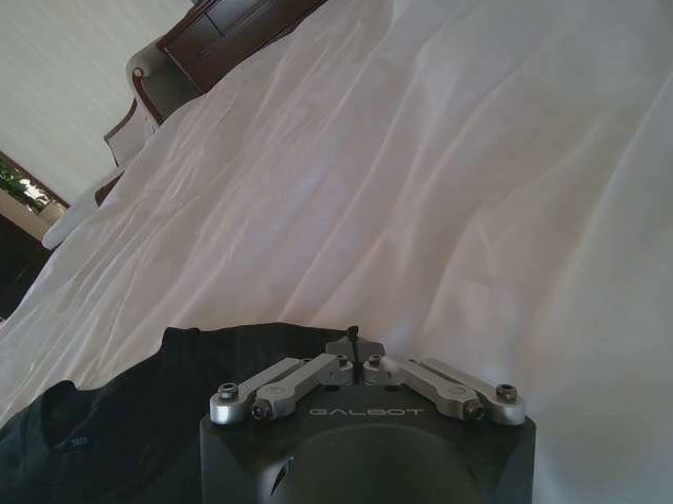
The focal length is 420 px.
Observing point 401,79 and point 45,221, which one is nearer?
point 401,79

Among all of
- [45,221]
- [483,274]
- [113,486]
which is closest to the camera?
[483,274]

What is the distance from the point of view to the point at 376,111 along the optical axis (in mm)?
422

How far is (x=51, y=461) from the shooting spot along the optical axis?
0.310 m

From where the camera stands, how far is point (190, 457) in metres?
0.247

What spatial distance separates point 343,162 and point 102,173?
4.143m

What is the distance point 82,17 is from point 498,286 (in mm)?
3840

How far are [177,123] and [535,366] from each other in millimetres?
1315

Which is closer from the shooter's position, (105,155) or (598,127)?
(598,127)

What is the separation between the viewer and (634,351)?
144mm

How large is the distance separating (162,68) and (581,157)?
3043 mm

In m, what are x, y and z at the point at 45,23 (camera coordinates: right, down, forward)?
(-2.164, -1.698, 3.045)

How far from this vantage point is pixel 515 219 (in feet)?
0.736

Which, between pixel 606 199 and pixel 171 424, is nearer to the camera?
pixel 606 199

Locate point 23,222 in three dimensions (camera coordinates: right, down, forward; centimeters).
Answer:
(-340.7, -31.8, 444.8)

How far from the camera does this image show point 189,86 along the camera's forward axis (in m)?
3.034

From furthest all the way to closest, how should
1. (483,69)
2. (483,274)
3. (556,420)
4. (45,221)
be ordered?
(45,221), (483,69), (483,274), (556,420)

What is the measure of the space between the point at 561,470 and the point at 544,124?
206mm

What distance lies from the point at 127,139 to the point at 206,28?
1.359 meters

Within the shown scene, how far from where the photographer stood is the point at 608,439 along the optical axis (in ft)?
0.442

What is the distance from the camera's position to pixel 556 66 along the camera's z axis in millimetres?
293

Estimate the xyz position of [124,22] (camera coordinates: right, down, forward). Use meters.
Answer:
(-1.565, -1.696, 3.029)

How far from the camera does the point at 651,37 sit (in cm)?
25.7
